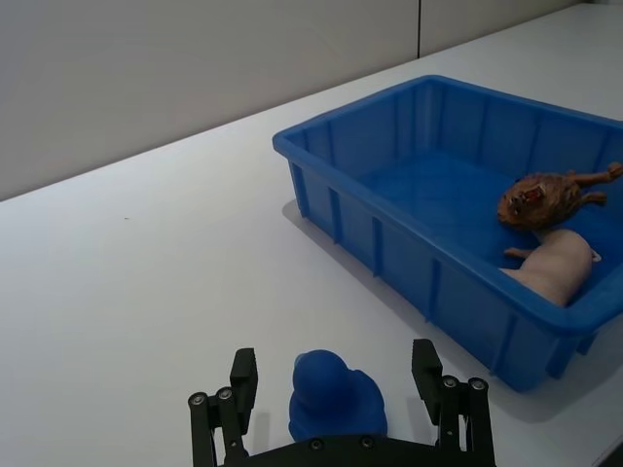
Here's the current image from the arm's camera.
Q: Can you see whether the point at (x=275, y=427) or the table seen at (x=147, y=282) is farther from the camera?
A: I'd go with the table seen at (x=147, y=282).
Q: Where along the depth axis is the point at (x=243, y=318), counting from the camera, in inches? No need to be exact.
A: Close to 10 in.
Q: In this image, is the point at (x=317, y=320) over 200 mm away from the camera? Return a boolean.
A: true
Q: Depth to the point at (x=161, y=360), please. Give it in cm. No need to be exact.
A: Roughly 23 cm from the viewpoint.
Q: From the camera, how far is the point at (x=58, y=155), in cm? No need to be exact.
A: Its depth is about 43 cm.
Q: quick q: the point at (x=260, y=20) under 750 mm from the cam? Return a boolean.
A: true
